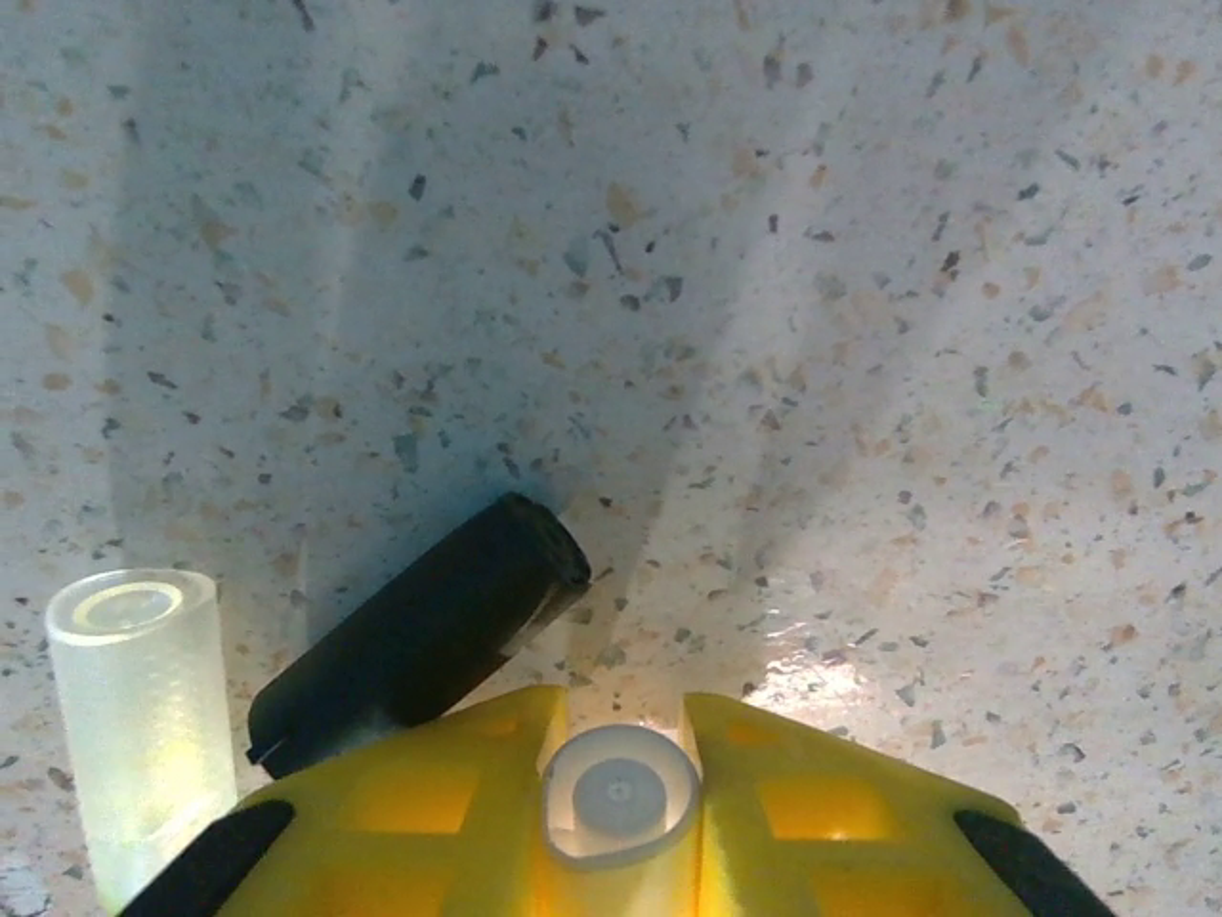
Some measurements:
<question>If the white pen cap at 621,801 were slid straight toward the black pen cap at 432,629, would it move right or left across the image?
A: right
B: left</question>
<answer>B: left</answer>
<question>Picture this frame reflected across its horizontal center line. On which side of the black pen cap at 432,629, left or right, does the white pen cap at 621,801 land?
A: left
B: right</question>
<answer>B: right</answer>
